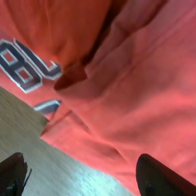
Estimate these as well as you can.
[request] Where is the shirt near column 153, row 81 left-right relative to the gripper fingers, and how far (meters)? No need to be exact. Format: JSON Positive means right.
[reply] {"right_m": 0.05}
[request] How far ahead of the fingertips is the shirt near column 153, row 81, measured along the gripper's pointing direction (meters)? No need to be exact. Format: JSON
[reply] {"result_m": 0.04}
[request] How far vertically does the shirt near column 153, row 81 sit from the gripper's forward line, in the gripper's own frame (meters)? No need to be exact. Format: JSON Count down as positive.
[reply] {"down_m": -0.03}
